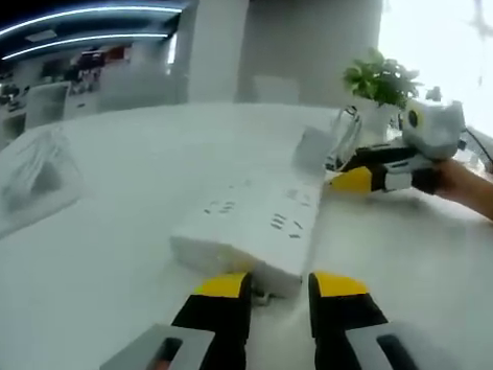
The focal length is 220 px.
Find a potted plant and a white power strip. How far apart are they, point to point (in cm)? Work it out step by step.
Potted plant: pixel (382, 84), depth: about 69.2 cm
White power strip: pixel (252, 227), depth: about 13.2 cm
Difference in the image plane: about 54.2 cm
Depth difference = 69.2 - 13.2 = 56.0 cm
Distance = sqrt(difference in the image plane^2 + depth difference^2) = sqrt(54.2^2 + 56.0^2) = 77.9 cm
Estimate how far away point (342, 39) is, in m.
1.999
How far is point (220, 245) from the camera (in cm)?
11.5
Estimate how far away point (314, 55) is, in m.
2.269
